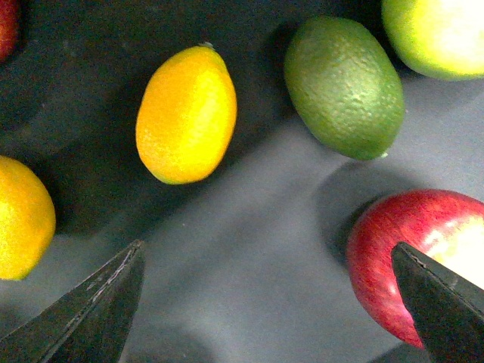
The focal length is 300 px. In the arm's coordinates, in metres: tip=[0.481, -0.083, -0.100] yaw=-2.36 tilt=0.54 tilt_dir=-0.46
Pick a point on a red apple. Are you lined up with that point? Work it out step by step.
Red apple: at (380, 261)
Spot straight below the gripper: (283, 214)
Error right in the picture ≈ 0.053 m
Error up in the picture ≈ -0.017 m
Picture right, in the arm's axes = (cos(yaw), sin(yaw)) = (cos(-2.36), sin(-2.36)) = (-0.710, -0.704)
Picture up, in the arm's axes = (-sin(yaw), cos(yaw)) = (0.704, -0.710)
Move = error right × picture right + error up × picture up = 0.053 × (-0.710, -0.704) + (-0.017) × (0.704, -0.710) = (-0.050, -0.025) m
Goal = tip + move = (0.481, -0.083) + (-0.050, -0.025) = (0.431, -0.108) m
Length of the move = √((-0.050)² + (-0.025)²) = 0.056 m
Lined up (within 0.02 m)? 0.056 ≥ 0.02, so no
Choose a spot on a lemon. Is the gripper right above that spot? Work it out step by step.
Lemon: at (187, 113)
Spot straight below the gripper: (283, 214)
Error right in the picture ≈ -0.050 m
Error up in the picture ≈ 0.059 m
Picture right, in the arm's axes = (cos(yaw), sin(yaw)) = (cos(-2.36), sin(-2.36)) = (-0.710, -0.704)
Picture up, in the arm's axes = (-sin(yaw), cos(yaw)) = (0.704, -0.710)
Move = error right × picture right + error up × picture up = -0.050 × (-0.710, -0.704) + 0.059 × (0.704, -0.710) = (0.077, -0.007) m
Goal = tip + move = (0.481, -0.083) + (0.077, -0.007) = (0.558, -0.090) m
Length of the move = √(0.077² + (-0.007)²) = 0.077 m
Lined up (within 0.02 m)? 0.077 ≥ 0.02, so no
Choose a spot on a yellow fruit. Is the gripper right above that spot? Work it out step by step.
Yellow fruit: at (23, 219)
Spot straight below the gripper: (283, 214)
Error right in the picture ≈ -0.167 m
Error up in the picture ≈ -0.005 m
Picture right, in the arm's axes = (cos(yaw), sin(yaw)) = (cos(-2.36), sin(-2.36)) = (-0.710, -0.704)
Picture up, in the arm's axes = (-sin(yaw), cos(yaw)) = (0.704, -0.710)
Move = error right × picture right + error up × picture up = -0.167 × (-0.710, -0.704) + (-0.005) × (0.704, -0.710) = (0.115, 0.121) m
Goal = tip + move = (0.481, -0.083) + (0.115, 0.121) = (0.596, 0.038) m
Length of the move = √(0.115² + 0.121²) = 0.167 m
Lined up (within 0.02 m)? 0.167 ≥ 0.02, so no
